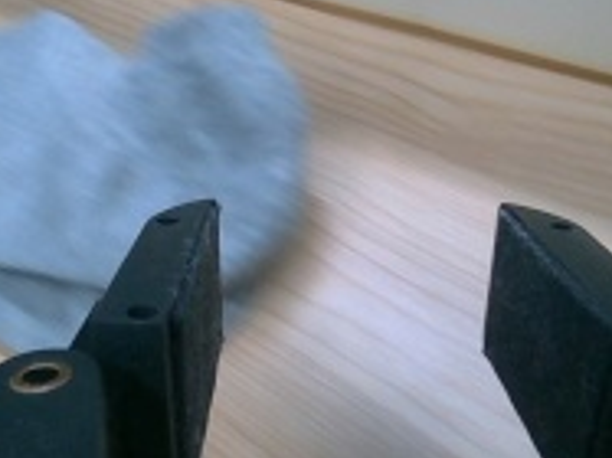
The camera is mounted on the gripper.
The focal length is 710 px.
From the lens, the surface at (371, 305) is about 14.9cm away.
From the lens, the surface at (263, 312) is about 15.2cm away.
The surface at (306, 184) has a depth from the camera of 17.3cm.
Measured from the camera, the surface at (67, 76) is 18.4cm away.
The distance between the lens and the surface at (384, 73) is 19.2cm.
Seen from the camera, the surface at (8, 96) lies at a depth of 18.9cm.
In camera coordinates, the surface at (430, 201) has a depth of 16.3cm.
